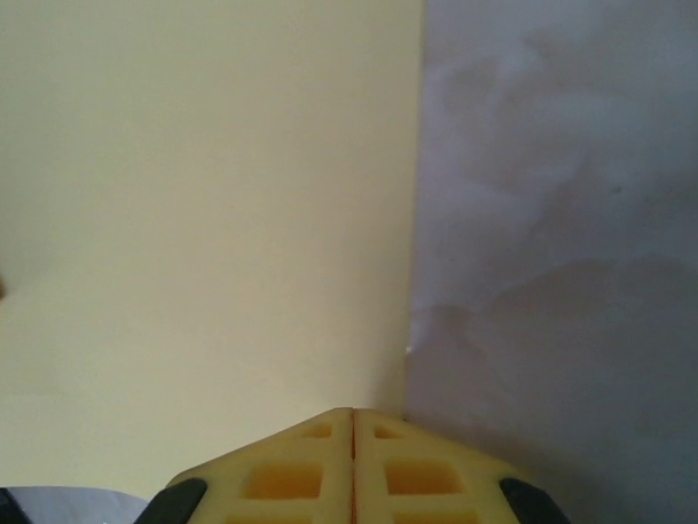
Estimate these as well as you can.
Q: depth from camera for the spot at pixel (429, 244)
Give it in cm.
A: Approx. 8.0cm
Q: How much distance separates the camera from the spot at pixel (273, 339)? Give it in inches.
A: Approx. 4.4in
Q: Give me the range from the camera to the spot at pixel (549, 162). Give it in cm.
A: Approx. 6.5cm
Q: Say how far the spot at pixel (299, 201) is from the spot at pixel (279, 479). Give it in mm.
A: Approx. 55mm
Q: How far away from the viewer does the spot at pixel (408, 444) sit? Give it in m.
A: Approx. 0.074m
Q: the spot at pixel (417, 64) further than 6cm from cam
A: Yep
